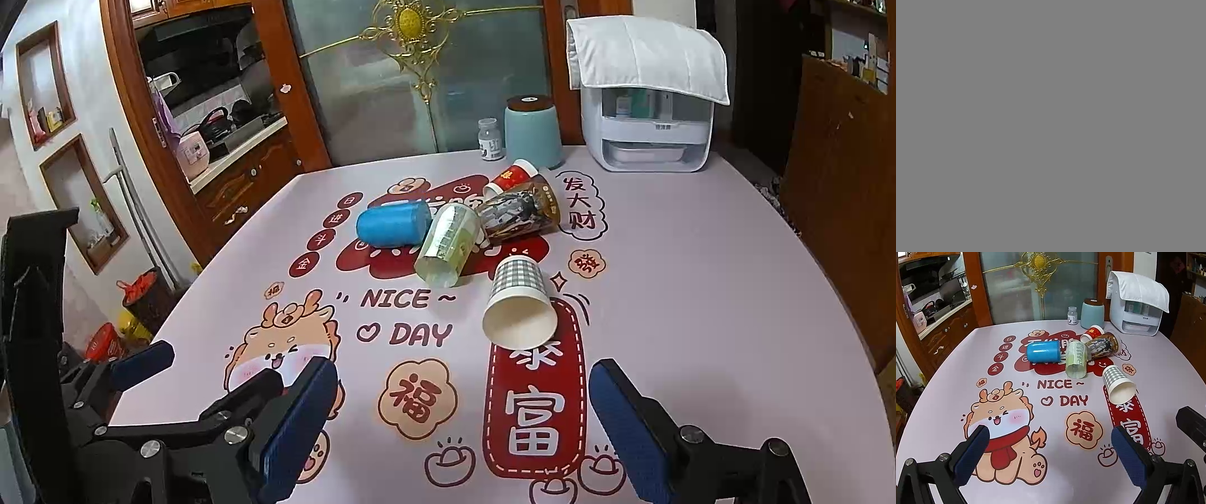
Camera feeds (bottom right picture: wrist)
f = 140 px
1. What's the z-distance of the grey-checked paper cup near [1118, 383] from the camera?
The camera's distance to the grey-checked paper cup near [1118, 383] comes out to 295 millimeters.
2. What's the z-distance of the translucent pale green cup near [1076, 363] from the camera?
The camera's distance to the translucent pale green cup near [1076, 363] comes out to 370 millimeters.
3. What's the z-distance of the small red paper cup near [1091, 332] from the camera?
The camera's distance to the small red paper cup near [1091, 332] comes out to 490 millimeters.
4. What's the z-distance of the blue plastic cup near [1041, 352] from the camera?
The camera's distance to the blue plastic cup near [1041, 352] comes out to 425 millimeters.
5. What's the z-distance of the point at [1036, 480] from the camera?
The camera's distance to the point at [1036, 480] comes out to 216 millimeters.
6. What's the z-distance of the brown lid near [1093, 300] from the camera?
The camera's distance to the brown lid near [1093, 300] comes out to 563 millimeters.
